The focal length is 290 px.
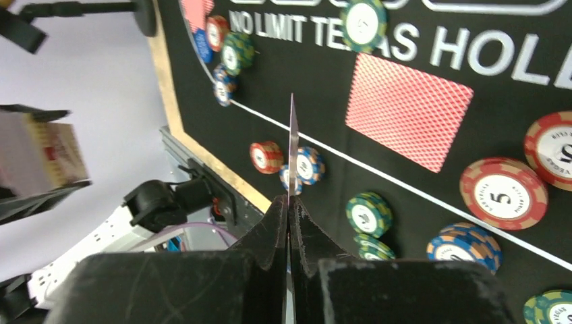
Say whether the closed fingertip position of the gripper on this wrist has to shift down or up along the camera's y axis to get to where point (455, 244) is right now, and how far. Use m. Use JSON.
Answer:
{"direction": "down", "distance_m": 0.026}

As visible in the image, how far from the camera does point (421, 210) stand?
0.229 meters

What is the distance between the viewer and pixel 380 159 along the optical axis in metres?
0.244

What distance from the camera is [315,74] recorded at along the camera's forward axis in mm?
270

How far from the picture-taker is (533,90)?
150 mm

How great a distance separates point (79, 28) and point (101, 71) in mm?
92

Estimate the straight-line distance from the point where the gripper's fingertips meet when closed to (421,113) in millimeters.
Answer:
123

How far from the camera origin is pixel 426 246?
9.30 inches

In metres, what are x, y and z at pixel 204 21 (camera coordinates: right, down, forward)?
(-0.119, -0.197, 0.396)

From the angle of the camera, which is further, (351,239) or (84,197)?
(84,197)

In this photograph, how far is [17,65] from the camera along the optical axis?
56.2 centimetres

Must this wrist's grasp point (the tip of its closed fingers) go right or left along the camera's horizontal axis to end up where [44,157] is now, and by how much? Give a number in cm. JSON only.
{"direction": "left", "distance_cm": 21.8}

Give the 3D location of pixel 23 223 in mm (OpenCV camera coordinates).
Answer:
(-623, 134, 673)

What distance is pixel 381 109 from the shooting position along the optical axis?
0.742 ft

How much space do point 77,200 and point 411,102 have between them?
822mm

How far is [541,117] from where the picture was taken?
0.489 ft

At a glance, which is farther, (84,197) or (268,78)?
(84,197)

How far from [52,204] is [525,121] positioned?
0.407 meters

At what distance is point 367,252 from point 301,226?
7.77 inches

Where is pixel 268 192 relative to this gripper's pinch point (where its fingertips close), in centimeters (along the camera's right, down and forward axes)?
(-3.2, 1.3, 27.8)

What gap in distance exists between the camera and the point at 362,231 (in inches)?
10.56

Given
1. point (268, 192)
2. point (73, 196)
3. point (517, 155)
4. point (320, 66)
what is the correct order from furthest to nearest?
point (73, 196) → point (268, 192) → point (320, 66) → point (517, 155)

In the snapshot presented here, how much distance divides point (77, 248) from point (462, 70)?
59.3 cm

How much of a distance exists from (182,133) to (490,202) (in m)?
0.611

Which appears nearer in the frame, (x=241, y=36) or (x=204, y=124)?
(x=241, y=36)

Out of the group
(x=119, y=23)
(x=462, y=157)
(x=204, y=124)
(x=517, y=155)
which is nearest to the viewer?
(x=517, y=155)

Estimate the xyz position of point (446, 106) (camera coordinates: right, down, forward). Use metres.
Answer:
(0.100, -0.038, 0.187)
